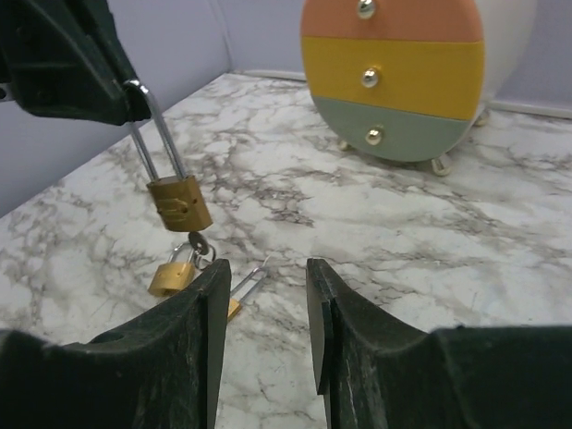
Checking the spot at 370,202 against the spot at 156,31, the farther from the camera turns out to be the spot at 156,31.
From the camera's viewpoint, the farther of the spot at 164,75 and the spot at 229,325 is the spot at 164,75.
The spot at 370,202 and the spot at 223,320 are 368 millimeters apart.
Comparing the spot at 223,320 and the spot at 497,183, the smaller distance from the camera belongs to the spot at 223,320.
The 3D distance between the spot at 229,325 and the spot at 164,75 comes to 688 millimeters.
The camera is separated from the spot at 88,202 by 635 millimeters.
